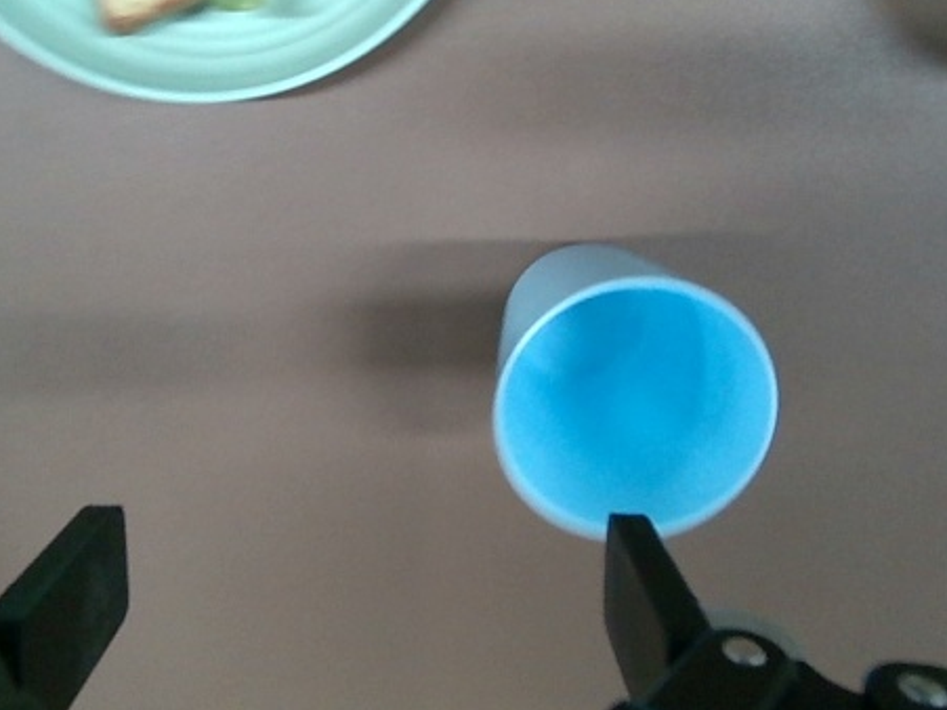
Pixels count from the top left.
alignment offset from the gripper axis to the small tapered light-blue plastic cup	0.09 m right, 0.00 m up
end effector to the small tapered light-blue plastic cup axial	0.13 m
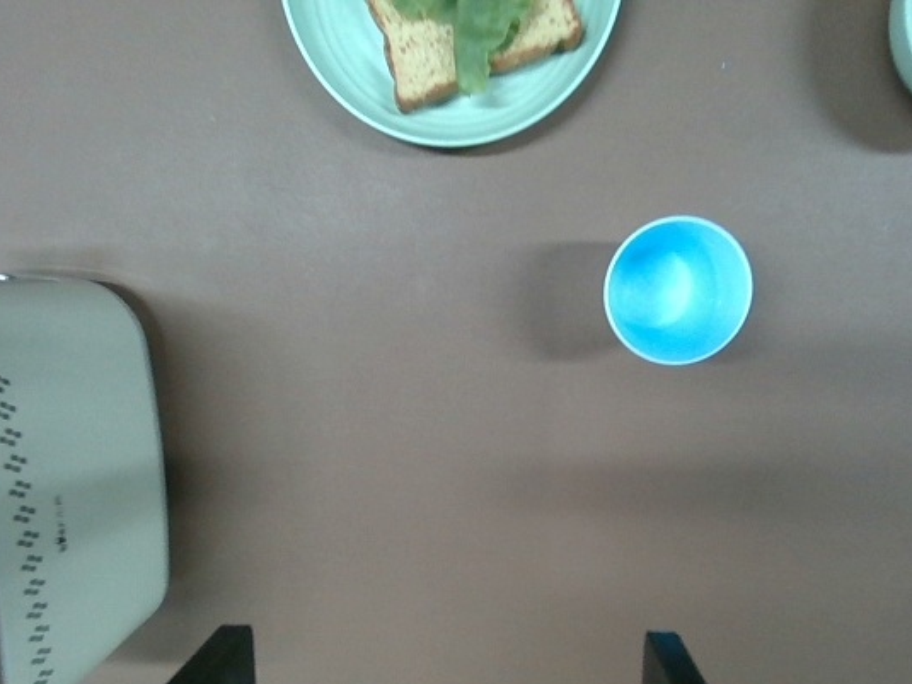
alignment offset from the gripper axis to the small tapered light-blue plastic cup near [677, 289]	0.13 m right, 0.12 m up
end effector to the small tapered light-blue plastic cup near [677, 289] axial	0.27 m
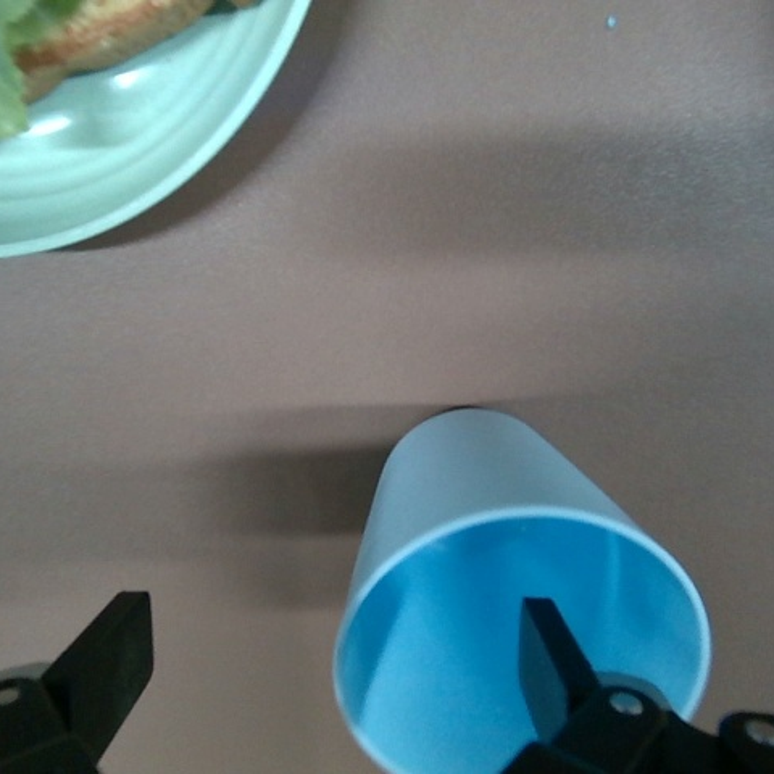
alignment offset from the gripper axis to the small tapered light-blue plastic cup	0.02 m right, 0.01 m down
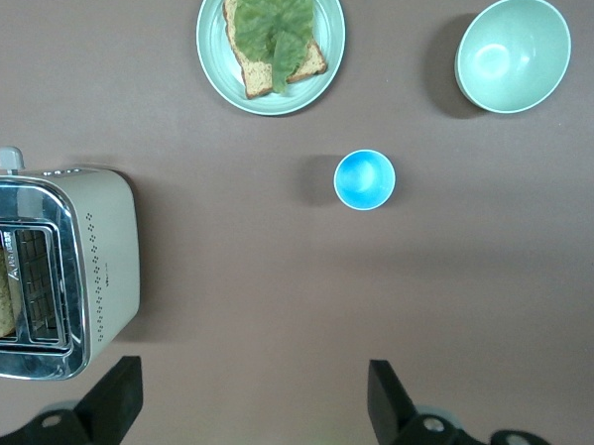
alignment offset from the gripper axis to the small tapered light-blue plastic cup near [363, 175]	0.13 m right, 0.11 m up
